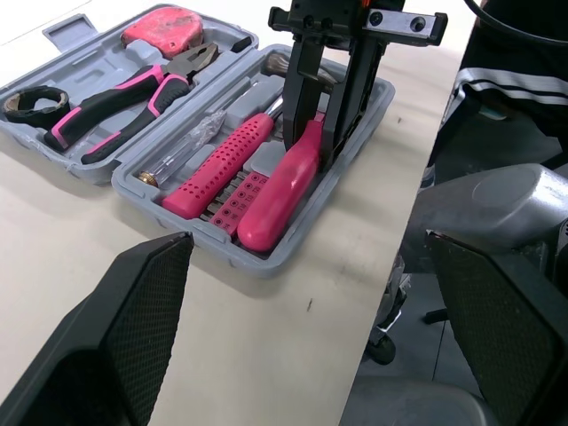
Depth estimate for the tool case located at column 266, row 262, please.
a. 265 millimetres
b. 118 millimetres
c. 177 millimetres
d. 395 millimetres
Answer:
c
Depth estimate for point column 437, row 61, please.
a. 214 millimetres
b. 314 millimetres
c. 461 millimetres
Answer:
b
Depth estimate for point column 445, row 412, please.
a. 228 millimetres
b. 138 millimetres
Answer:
a
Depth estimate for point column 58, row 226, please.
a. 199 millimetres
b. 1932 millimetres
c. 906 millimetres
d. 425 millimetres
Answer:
a
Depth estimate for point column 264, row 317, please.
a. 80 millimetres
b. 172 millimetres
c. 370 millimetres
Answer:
b
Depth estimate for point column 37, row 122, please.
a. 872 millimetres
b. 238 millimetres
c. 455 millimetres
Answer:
b
